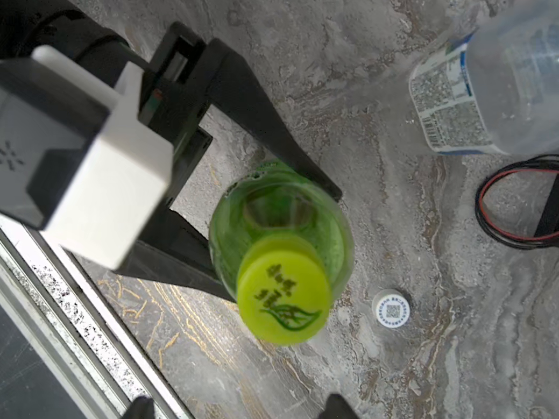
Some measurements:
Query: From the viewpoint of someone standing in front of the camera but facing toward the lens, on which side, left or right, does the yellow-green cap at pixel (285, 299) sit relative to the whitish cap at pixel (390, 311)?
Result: right
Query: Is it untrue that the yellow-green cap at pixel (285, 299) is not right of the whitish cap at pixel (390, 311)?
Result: no
